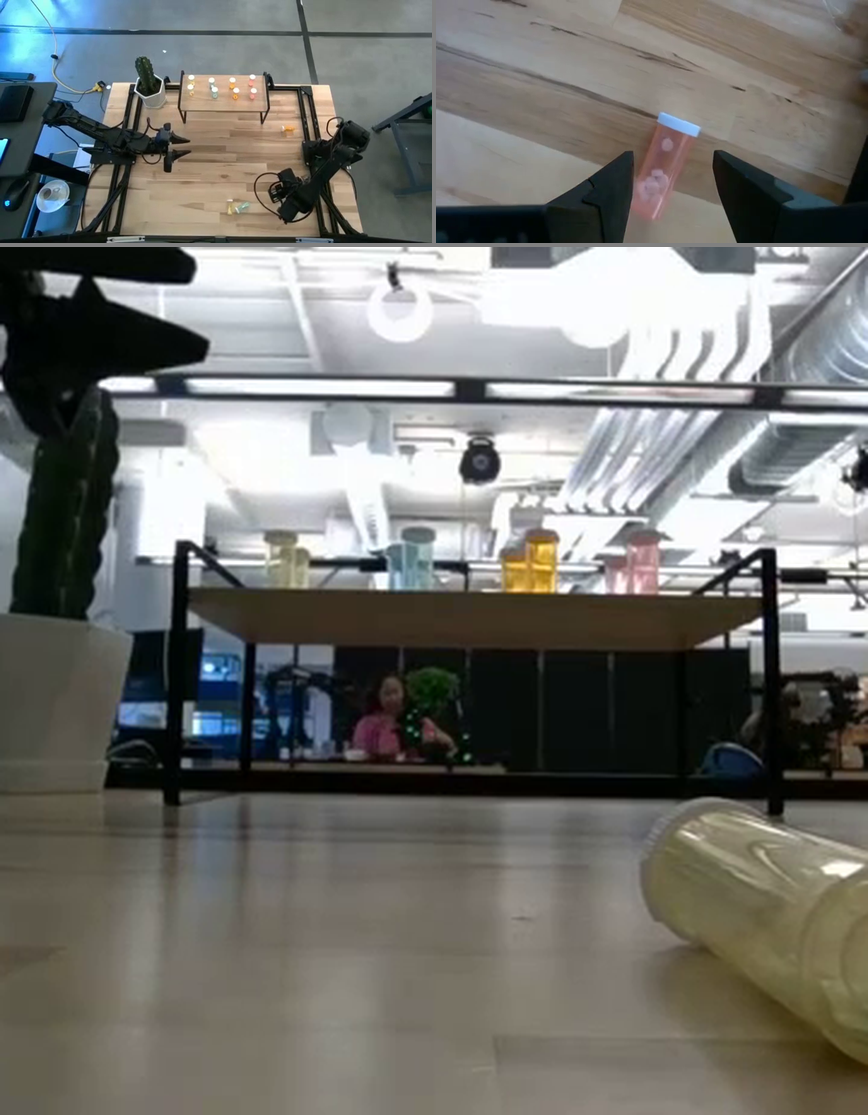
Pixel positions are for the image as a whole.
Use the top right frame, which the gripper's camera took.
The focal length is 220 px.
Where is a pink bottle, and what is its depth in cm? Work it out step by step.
Location: (662, 168)
Edge pixels: (644, 217), (680, 119)
Span in pixels = √((680 − 644)² + (217 − 119)²) = 104 px
Actual span ≈ 7.1 cm
Depth = focal length × actual span ÷ span in pixels = 220 × 7.1 ÷ 104 = 15.0 cm
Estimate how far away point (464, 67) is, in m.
0.137
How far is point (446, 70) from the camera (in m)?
0.136
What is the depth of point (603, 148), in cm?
14.7
